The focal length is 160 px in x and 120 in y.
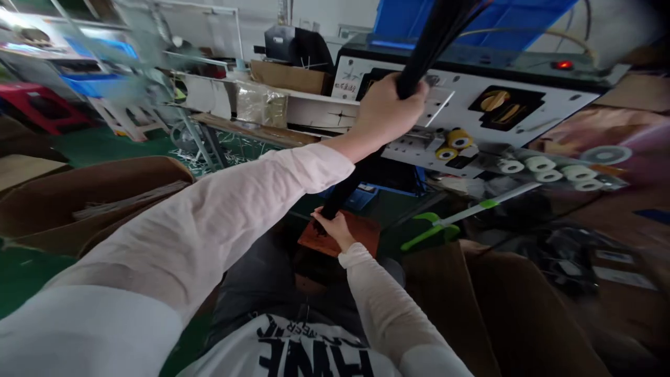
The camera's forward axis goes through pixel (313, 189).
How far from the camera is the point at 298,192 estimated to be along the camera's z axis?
170 millimetres

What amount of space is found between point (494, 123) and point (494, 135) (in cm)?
3.3

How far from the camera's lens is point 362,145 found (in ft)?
0.539

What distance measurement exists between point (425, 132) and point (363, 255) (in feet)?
1.280

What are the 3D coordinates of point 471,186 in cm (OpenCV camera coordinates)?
(133.7, -3.8, 138.9)

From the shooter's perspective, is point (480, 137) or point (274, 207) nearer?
point (274, 207)

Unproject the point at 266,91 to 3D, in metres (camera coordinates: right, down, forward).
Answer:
(-0.109, -0.303, 0.380)

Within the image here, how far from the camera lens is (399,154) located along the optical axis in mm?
442

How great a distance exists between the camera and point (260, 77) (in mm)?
452

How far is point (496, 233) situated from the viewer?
1.261 meters

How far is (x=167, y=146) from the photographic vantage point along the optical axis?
1839 millimetres

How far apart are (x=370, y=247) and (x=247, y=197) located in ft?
1.758

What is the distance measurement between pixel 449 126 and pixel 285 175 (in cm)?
41.1

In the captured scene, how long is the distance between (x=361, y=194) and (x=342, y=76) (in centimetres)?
96.3

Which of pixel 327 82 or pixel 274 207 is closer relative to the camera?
pixel 274 207

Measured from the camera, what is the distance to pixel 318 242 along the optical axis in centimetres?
55.8

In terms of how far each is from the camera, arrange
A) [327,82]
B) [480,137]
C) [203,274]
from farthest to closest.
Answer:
1. [327,82]
2. [480,137]
3. [203,274]

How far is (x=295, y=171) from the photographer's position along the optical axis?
6.13 inches

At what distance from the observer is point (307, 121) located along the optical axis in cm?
44.4

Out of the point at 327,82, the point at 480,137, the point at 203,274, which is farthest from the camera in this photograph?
the point at 327,82

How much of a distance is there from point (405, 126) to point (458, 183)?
19.75 inches

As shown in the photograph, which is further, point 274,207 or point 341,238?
point 341,238

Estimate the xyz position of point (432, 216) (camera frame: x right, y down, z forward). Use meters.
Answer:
(0.841, 0.247, 1.160)
